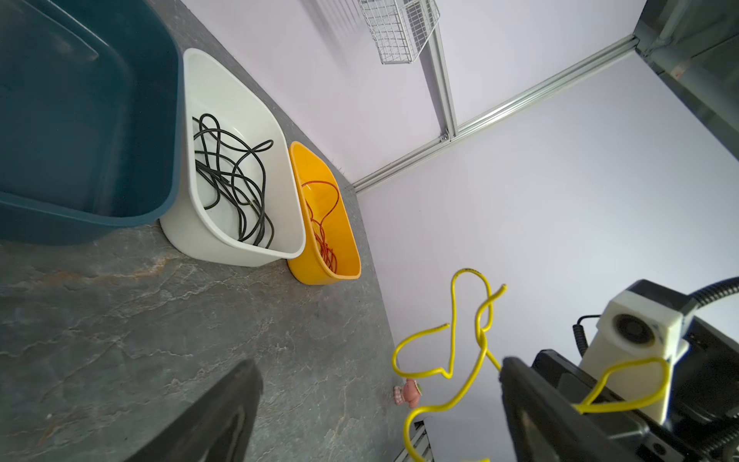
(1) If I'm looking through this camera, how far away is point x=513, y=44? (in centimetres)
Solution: Estimated at 69.2 centimetres.
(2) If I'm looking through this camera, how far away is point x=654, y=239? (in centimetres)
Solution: Estimated at 63.6 centimetres.
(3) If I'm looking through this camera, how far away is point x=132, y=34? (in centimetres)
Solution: Estimated at 26.6 centimetres.
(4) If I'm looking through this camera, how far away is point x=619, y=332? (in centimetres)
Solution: Estimated at 17.9 centimetres.
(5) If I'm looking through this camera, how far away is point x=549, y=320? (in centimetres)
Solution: Estimated at 66.6 centimetres.
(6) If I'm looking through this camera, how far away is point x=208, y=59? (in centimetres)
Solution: Estimated at 31.9 centimetres.
